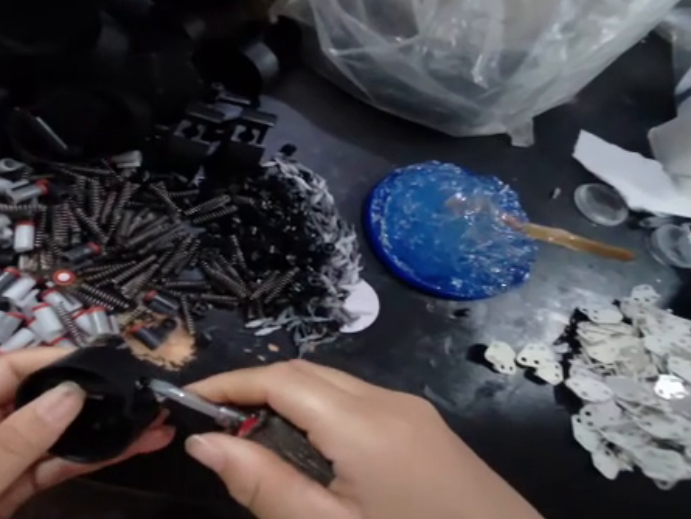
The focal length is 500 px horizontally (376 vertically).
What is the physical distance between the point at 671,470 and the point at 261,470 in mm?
296

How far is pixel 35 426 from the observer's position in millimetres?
167

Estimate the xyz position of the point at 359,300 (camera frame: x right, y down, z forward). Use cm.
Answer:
(0.7, 3.2, 30.8)

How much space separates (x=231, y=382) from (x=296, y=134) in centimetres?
24.4

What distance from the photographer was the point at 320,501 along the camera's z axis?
0.532ft

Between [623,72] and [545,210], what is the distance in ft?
1.03

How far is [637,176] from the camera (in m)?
0.47

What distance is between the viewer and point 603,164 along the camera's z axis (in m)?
0.46

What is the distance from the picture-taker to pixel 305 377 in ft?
0.59

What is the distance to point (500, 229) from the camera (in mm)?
336

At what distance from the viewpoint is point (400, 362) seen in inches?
12.19

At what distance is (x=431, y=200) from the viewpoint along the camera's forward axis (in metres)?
0.33

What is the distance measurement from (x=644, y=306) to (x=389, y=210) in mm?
220

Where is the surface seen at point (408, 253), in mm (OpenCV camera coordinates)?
(38, -6, 328)

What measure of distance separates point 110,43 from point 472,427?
345mm

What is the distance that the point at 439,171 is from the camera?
351mm

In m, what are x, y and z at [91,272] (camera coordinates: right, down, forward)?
(-0.130, 0.009, 0.243)
